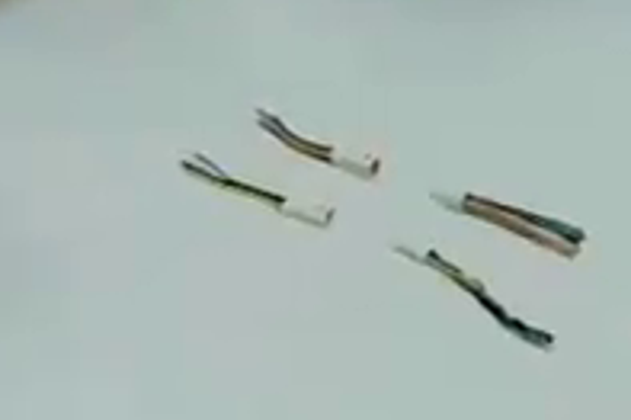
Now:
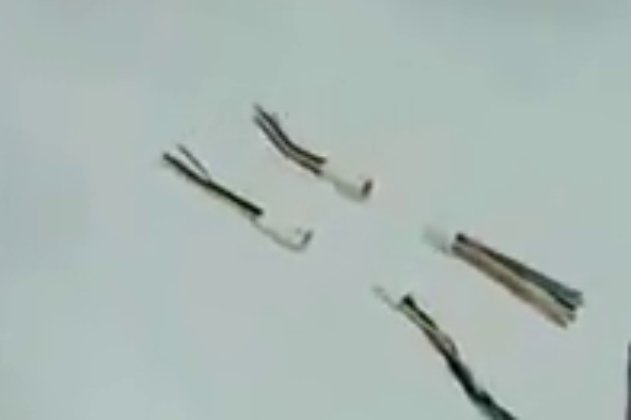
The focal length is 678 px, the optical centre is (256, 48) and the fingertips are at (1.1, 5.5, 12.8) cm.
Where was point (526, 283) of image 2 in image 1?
[536, 227]
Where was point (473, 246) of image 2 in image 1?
[482, 203]
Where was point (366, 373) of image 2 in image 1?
[396, 318]
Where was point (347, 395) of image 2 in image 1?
[391, 339]
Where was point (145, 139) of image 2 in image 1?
[157, 152]
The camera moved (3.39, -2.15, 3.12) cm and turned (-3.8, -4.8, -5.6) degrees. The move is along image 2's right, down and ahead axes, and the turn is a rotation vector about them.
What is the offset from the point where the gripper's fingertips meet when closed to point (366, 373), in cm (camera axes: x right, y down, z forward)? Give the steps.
In image 1: (396, 318)
Lens distortion: too large to triangulate
Depth ≈ 24.3 cm
Right of the camera ≈ 4.3 cm
Down from the camera ≈ 12.8 cm
Offset = (right, down, depth) − fingertips = (4.3, 12.8, 24.3) − (1.1, 5.5, 12.8) = (3.2, 7.3, 11.5) cm
Between the fingers? no
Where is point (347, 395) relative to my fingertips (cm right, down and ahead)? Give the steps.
In image 1: (391, 339)
Lens distortion: too large to triangulate
Depth ≈ 23.5 cm
Right of the camera ≈ 3.5 cm
Down from the camera ≈ 13.4 cm
Offset = (right, down, depth) − fingertips = (3.5, 13.4, 23.5) − (1.1, 5.5, 12.8) = (2.4, 7.9, 10.7) cm
Between the fingers? no
